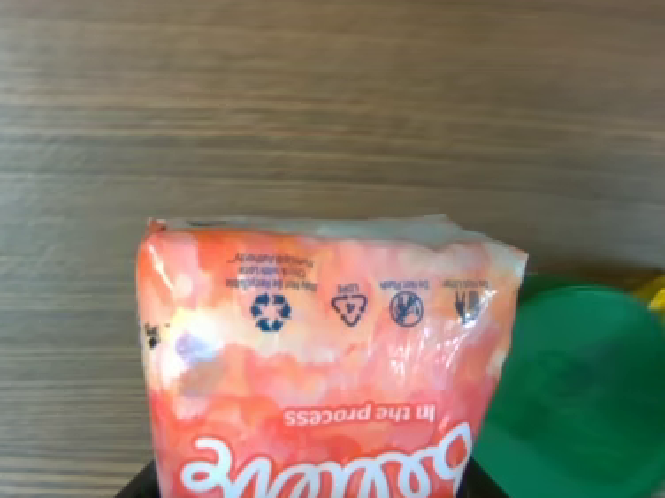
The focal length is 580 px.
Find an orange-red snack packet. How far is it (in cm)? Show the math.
Pixel: (329, 322)
Edge pixels: (150, 412), (484, 409)
Apparent size = √((484 − 150)² + (412 − 409)²) = 334 px
Physical size ≈ 4.0 cm
Distance from the camera = focal length × physical size ÷ apparent size = 580 × 4.0 ÷ 334 = 6.9 cm
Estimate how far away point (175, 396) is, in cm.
6.6
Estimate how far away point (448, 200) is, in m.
0.225
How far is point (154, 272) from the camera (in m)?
0.064
